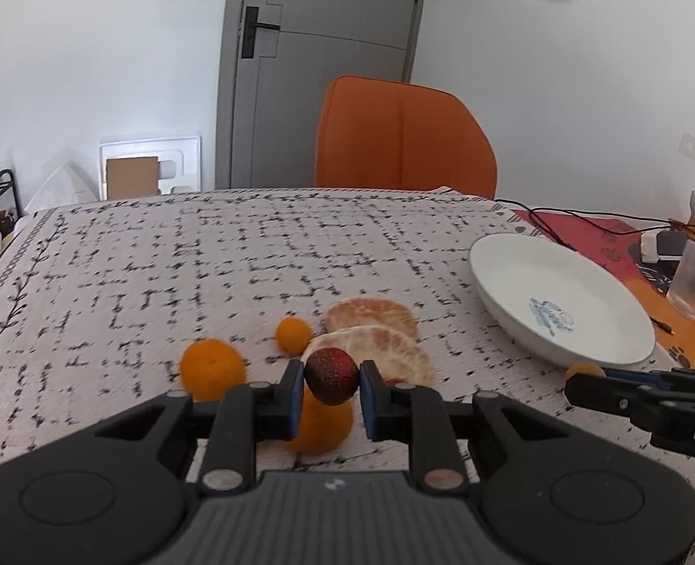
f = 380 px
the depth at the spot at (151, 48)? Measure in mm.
It's roughly 1163 mm from the lens.
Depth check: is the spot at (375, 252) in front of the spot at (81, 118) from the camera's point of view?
Yep
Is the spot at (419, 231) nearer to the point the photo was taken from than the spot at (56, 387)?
Nope
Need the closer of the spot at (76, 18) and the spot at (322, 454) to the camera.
The spot at (322, 454), I think.
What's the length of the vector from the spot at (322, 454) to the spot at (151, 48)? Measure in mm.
About 1626 mm.
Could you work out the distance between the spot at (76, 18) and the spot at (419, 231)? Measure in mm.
~1636 mm
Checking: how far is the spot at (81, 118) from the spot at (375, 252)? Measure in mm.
It's about 1560 mm.
